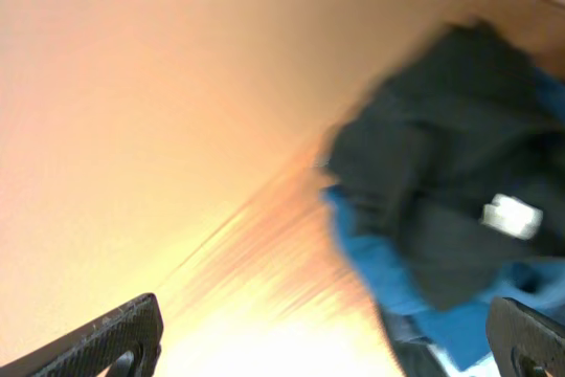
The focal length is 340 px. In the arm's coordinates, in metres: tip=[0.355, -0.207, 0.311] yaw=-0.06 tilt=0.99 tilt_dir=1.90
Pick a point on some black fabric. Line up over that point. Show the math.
Black fabric: at (452, 140)
Going straight down, the gripper lands at: (474, 340)
Error right in the picture ≈ 0.016 m, ignoring height (the point only appears left of the landing spot because of the viewpoint)
Error up in the picture ≈ 0.153 m
Picture right, in the arm's axes = (cos(yaw), sin(yaw)) = (cos(-0.06), sin(-0.06)) = (0.998, -0.060)
Picture up, in the arm's axes = (-sin(yaw), cos(yaw)) = (0.060, 0.998)
Move = error right × picture right + error up × picture up = 0.016 × (0.998, -0.060) + 0.153 × (0.060, 0.998) = (0.025, 0.152) m
New position = tip + move = (0.355, -0.207) + (0.025, 0.152) = (0.380, -0.055) m
Distance to move = √(0.025² + 0.152²) = 0.154 m
Lined up already (within 0.02 m)? 0.154 ≥ 0.02, so no
